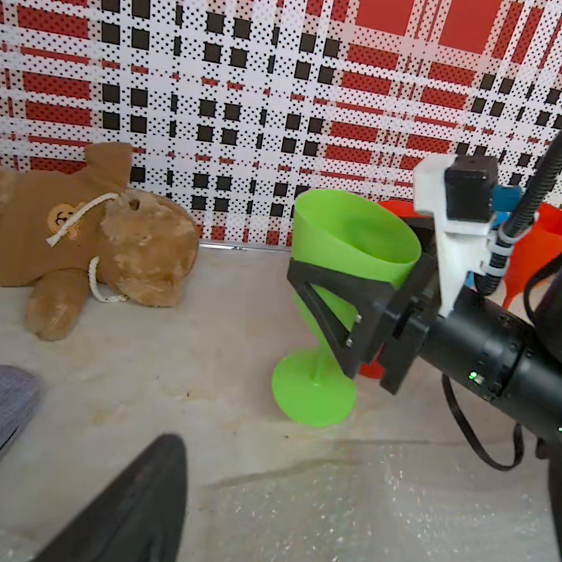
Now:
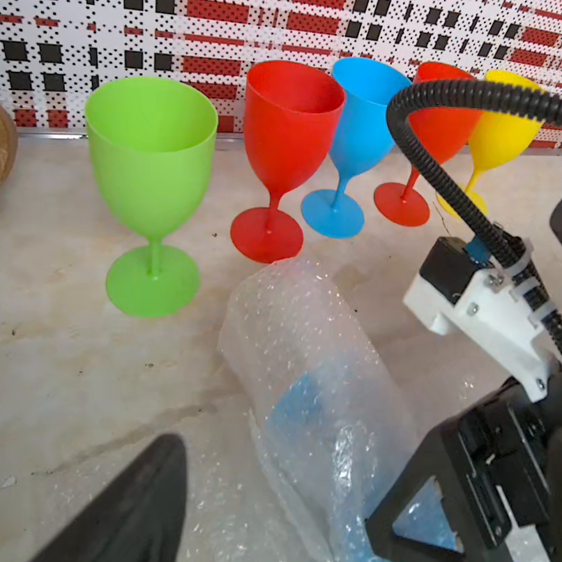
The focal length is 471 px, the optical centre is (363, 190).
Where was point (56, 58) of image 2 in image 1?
[227, 186]
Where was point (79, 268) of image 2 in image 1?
[233, 350]
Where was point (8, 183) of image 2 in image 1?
[189, 278]
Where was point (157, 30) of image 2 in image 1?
[301, 168]
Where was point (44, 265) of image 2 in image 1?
[209, 344]
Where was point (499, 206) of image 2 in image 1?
out of view
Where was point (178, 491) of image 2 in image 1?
on the gripper
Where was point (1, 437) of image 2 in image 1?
hidden
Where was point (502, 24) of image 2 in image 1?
out of view
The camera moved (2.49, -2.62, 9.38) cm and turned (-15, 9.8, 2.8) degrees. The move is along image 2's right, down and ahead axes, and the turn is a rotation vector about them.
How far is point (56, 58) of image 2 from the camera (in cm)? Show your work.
Same point in image 1: (227, 186)
Lens distortion: small, but non-square pixels can throw off triangulation
Depth: about 50.7 cm
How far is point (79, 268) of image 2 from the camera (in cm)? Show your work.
Same point in image 1: (233, 350)
Lens distortion: small, but non-square pixels can throw off triangulation
Depth: about 40.4 cm
